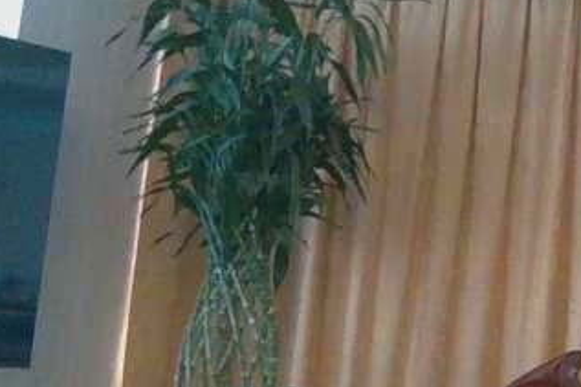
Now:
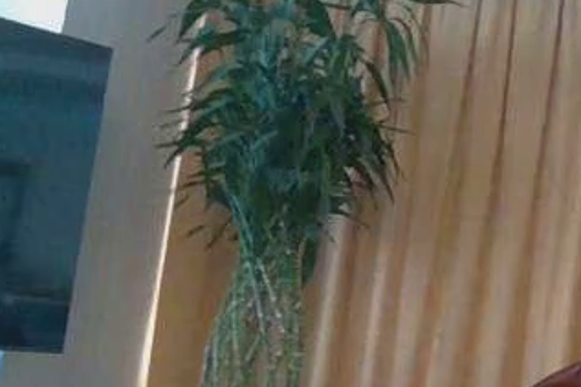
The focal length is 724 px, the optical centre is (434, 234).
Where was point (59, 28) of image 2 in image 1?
[15, 34]
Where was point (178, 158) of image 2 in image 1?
[144, 164]
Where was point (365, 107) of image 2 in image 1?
[334, 106]
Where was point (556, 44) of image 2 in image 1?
[525, 39]
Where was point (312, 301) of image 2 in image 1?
[286, 306]
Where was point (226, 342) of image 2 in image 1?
[198, 350]
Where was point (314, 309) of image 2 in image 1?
[289, 312]
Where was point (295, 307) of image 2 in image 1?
[269, 312]
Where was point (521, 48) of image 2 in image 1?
[490, 44]
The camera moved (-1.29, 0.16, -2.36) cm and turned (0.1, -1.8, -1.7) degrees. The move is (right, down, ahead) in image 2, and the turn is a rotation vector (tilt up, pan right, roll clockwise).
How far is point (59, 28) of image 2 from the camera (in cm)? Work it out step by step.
Match in image 1: (15, 34)
Lens distortion: small
Without the rotation = (15, 34) rotated by (-0.1, 1.8, 1.7) degrees = (51, 27)
Shift in x = 51 - 59 = -8 px, too small to triangulate
Depth ≈ 233.2 cm
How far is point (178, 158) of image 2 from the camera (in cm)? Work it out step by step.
Match in image 1: (144, 164)
Lens distortion: small
Without the rotation = (144, 164) rotated by (-0.1, 1.8, 1.7) degrees = (172, 158)
Shift in x = 172 - 178 = -6 px, too small to triangulate
Depth ≈ 293.0 cm
